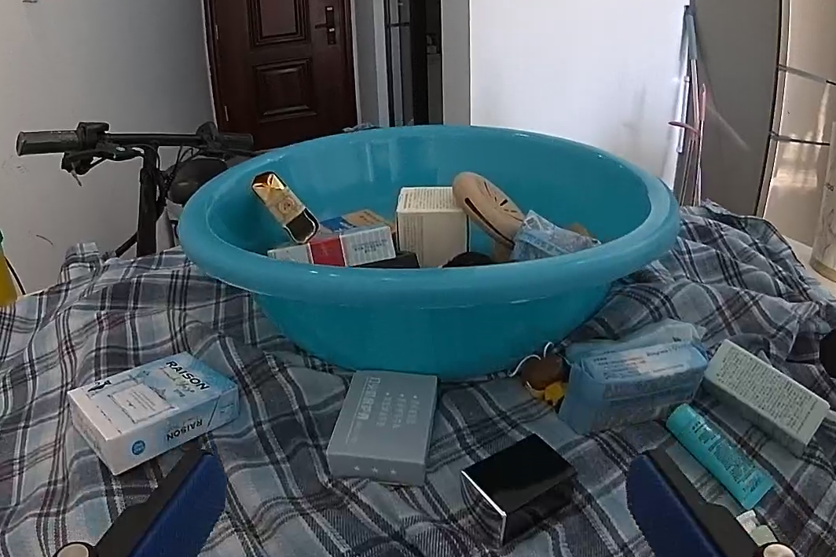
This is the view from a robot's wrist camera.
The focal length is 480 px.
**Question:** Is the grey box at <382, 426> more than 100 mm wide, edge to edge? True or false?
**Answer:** false

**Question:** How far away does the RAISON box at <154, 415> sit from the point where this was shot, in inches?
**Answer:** 8.4 in

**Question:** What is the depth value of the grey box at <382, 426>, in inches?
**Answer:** 9.1 in

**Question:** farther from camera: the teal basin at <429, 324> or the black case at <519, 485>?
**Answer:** the teal basin

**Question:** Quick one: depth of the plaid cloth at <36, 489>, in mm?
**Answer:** 188 mm

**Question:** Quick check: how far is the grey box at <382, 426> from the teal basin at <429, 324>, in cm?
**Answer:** 5.5 cm

